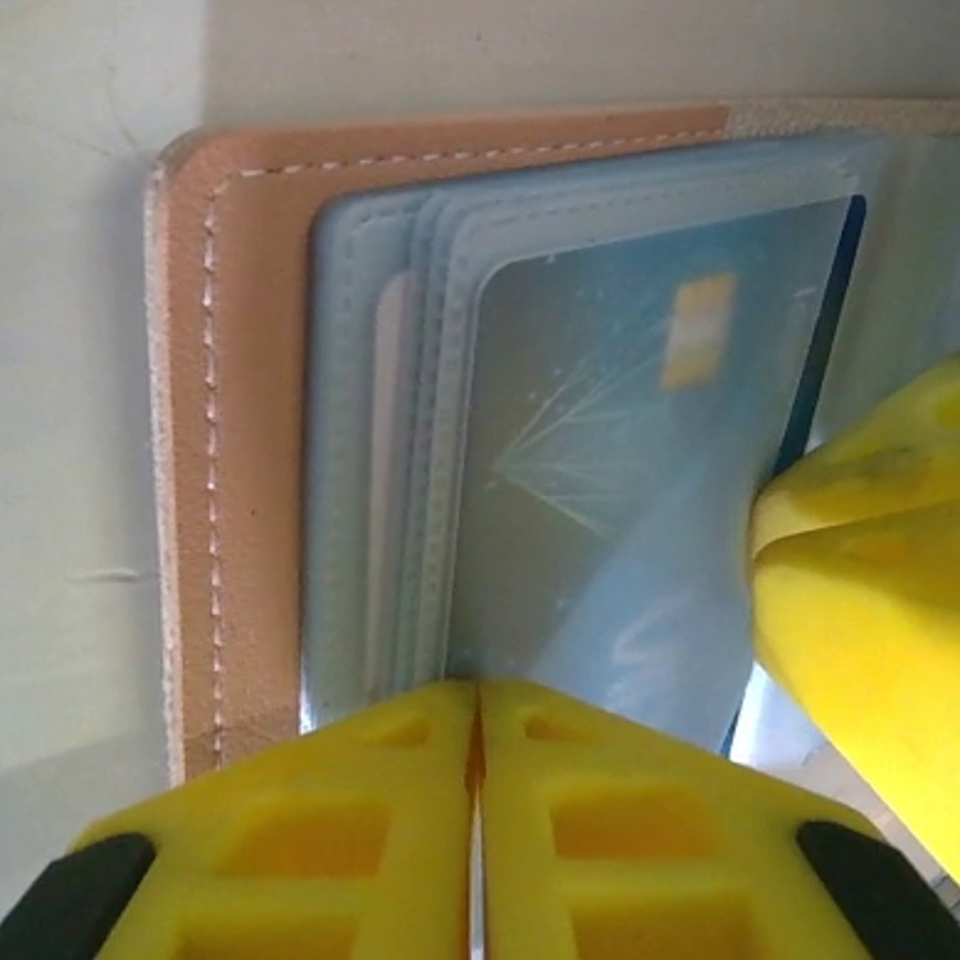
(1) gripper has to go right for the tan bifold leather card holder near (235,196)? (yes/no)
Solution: No.
